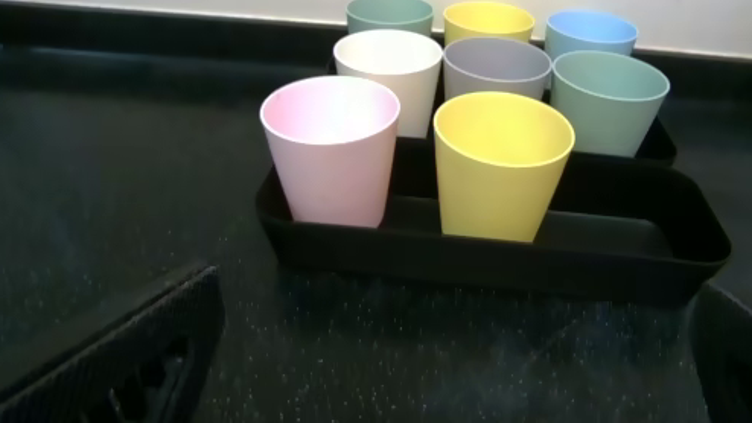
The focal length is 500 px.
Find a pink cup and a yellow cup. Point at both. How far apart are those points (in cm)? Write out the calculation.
Pink cup: pixel (328, 116), depth ≈ 29.4 cm
Yellow cup: pixel (504, 134), depth ≈ 29.4 cm
Difference in the image plane ≈ 10.6 cm
Depth difference = 29.4 - 29.4 = 0.0 cm
Distance = √(difference in the image plane² + depth difference²) = √(10.6² + 0.0²) = 10.6 cm
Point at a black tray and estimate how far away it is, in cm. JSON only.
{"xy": [646, 227], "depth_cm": 32.6}
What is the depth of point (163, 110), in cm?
42.9
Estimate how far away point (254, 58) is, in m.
0.496
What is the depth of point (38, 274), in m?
0.277
